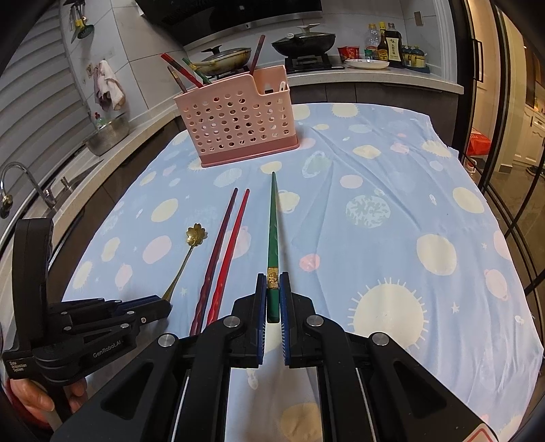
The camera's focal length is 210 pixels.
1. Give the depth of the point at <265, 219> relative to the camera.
24.0 cm.
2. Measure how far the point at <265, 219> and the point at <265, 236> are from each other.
2.5 cm.
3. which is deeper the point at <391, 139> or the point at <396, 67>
The point at <396, 67>.
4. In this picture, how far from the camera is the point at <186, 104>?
27.5 cm.
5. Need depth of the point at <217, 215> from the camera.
26.2 cm.
